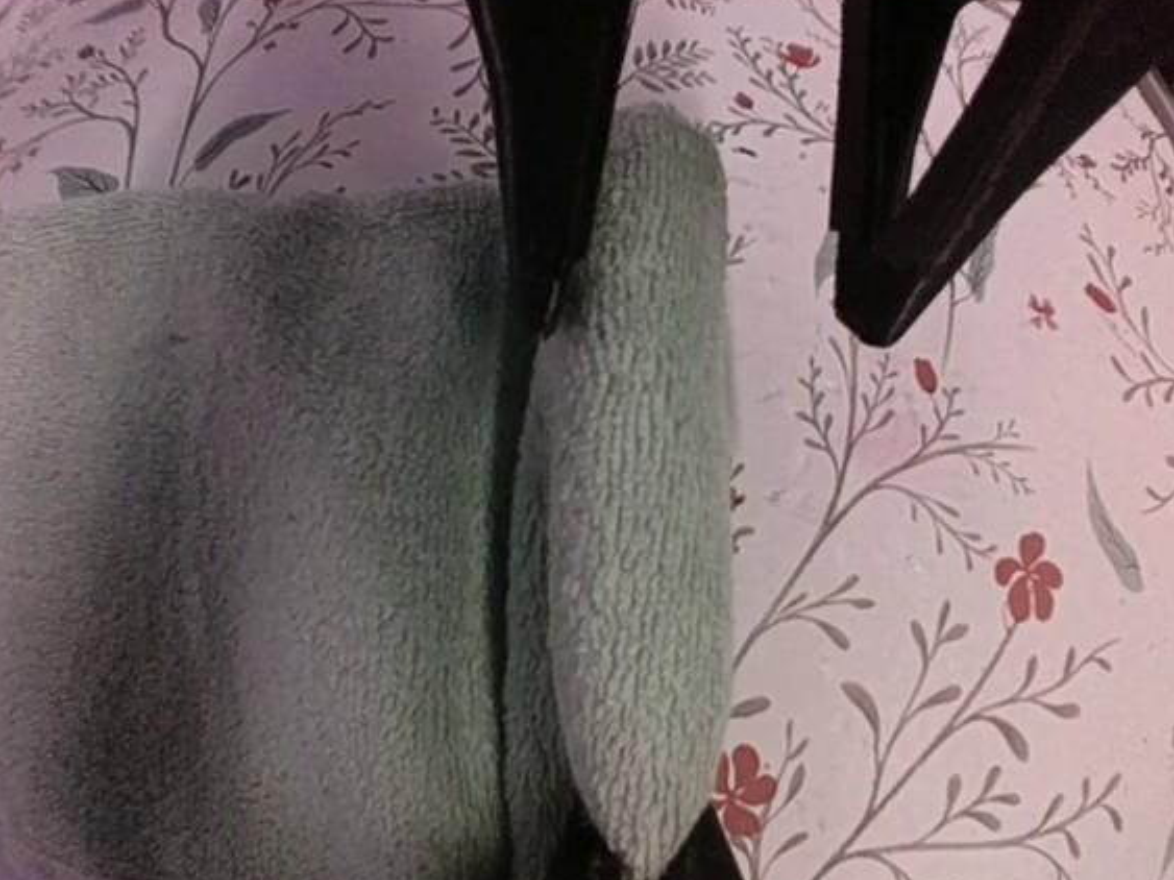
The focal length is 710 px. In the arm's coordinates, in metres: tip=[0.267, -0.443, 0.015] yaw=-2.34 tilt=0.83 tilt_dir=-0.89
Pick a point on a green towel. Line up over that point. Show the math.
Green towel: at (267, 724)
Spot straight below the gripper: (643, 823)
Error right in the image ≈ -0.054 m
Error up in the image ≈ 0.011 m
Image right, in the arm's axes = (cos(yaw), sin(yaw)) = (cos(-2.34), sin(-2.34)) = (-0.696, -0.718)
Image up, in the arm's axes = (-sin(yaw), cos(yaw)) = (0.718, -0.696)
Move = error right × image right + error up × image up = -0.054 × (-0.696, -0.718) + 0.011 × (0.718, -0.696) = (0.045, 0.031) m
New position = tip + move = (0.267, -0.443) + (0.045, 0.031) = (0.312, -0.412) m
Length of the move = √(0.045² + 0.031²) = 0.055 m
Lined up before moving (within 0.02 m)? 0.055 ≥ 0.02, so no
